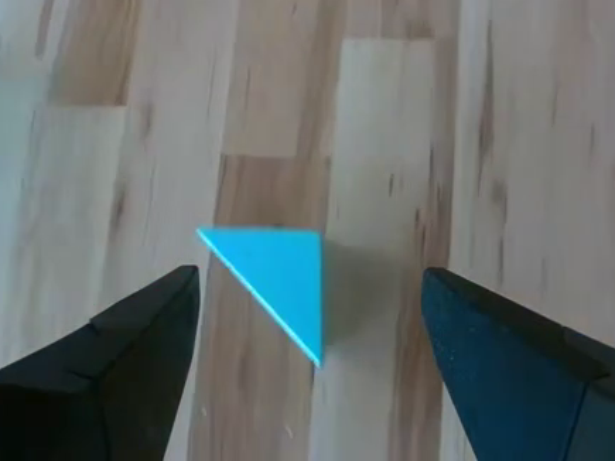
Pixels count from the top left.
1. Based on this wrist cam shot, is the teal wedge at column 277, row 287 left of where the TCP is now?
yep
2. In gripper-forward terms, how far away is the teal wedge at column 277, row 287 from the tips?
28 millimetres
